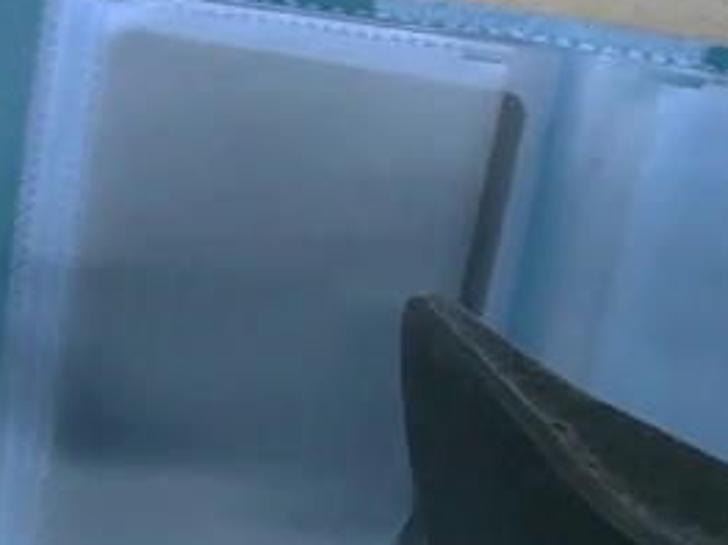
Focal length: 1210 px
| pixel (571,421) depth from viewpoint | 10.6 cm. |
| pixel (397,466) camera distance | 17.8 cm. |
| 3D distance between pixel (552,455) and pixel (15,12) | 10.2 cm. |
